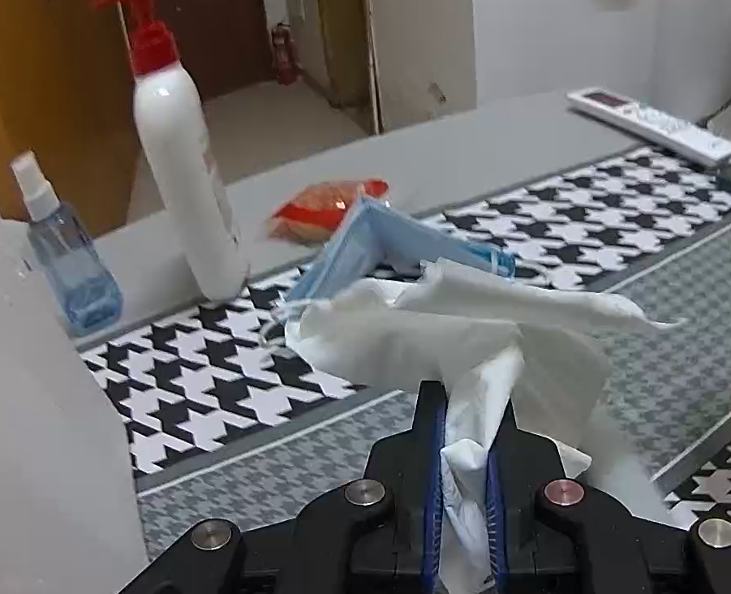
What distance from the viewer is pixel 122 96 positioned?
2636 mm

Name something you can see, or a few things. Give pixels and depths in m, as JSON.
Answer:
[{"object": "desk", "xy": [499, 155], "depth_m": 0.412}, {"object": "pump bottle", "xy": [178, 181], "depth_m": 0.262}, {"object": "face mask", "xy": [376, 245], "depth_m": 0.308}, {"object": "white tissue", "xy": [457, 335], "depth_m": 0.120}]

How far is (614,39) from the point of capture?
1.316 meters

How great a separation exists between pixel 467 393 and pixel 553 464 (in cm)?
2.7

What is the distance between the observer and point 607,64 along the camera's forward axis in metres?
1.362

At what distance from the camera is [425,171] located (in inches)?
16.02

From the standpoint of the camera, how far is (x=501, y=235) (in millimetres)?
324

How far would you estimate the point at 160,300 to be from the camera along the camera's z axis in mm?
335

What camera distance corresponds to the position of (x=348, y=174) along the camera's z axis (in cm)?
42.3

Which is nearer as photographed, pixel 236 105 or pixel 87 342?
pixel 87 342

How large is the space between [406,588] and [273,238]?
1.044 ft

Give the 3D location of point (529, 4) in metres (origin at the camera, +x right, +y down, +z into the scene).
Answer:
(0.429, -0.822, 1.171)

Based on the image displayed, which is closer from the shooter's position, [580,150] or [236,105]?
[580,150]

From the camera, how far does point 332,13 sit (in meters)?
2.404

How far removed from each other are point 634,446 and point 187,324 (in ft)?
0.870

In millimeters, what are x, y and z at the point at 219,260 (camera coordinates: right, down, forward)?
(-91, -21, 301)

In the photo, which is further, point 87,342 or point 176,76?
point 87,342

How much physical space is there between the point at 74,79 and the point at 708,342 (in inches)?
87.30
